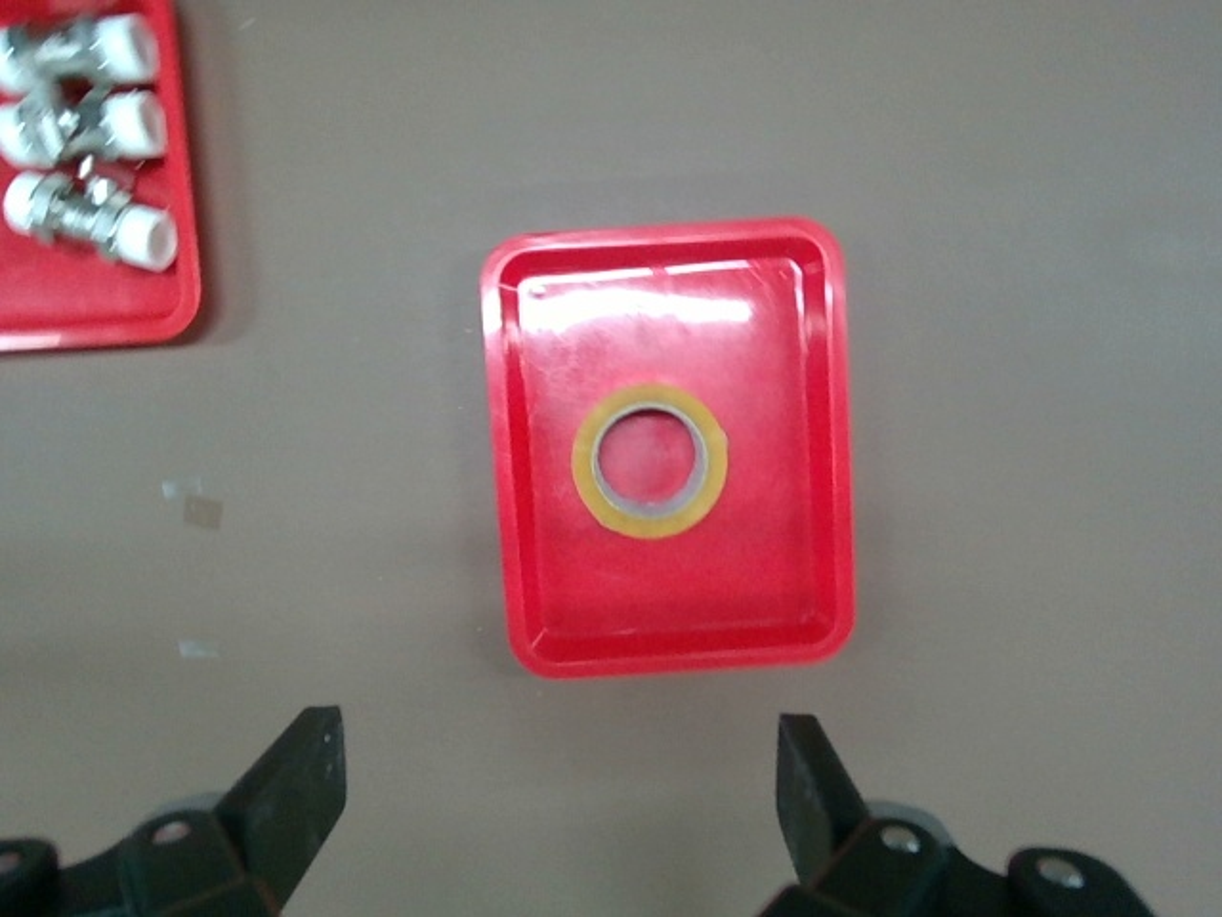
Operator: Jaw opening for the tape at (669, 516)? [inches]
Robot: 4.6 inches
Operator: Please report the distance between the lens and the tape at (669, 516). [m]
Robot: 0.553 meters
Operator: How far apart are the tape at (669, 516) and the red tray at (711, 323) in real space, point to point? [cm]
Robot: 15.1 centimeters
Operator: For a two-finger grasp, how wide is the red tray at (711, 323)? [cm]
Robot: 26.5 centimeters
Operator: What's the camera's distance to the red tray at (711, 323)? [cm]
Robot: 56.7 centimeters
